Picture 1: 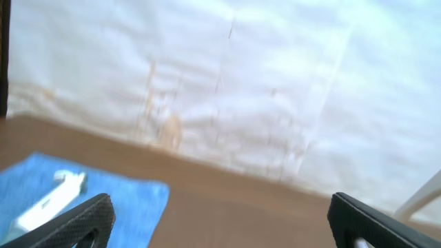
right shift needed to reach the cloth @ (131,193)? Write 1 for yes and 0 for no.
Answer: 0
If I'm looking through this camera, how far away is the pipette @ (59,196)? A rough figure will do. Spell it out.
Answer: Thirty-six centimetres.
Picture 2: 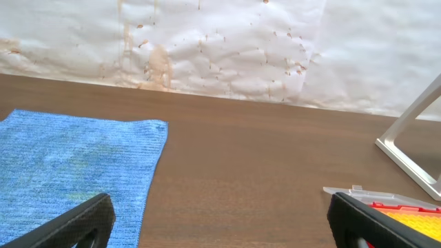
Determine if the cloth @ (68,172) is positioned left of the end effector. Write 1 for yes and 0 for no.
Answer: 1
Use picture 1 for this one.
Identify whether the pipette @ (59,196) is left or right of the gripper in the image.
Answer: Left.
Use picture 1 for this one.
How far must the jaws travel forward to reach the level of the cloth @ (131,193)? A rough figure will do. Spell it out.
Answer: Twenty-five centimetres.
